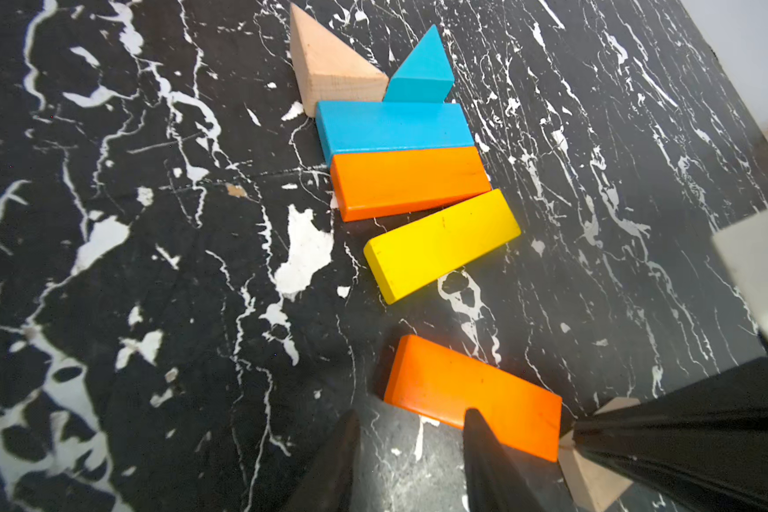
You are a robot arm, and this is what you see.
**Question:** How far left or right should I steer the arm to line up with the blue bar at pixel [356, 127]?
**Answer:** My estimate is 3.0cm to the left.

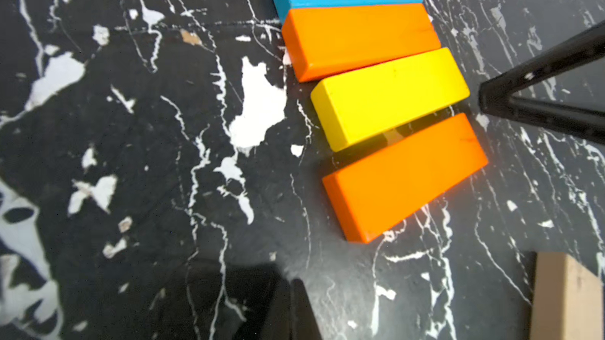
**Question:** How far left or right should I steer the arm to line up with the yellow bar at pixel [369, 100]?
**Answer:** My estimate is 3.6cm to the right.

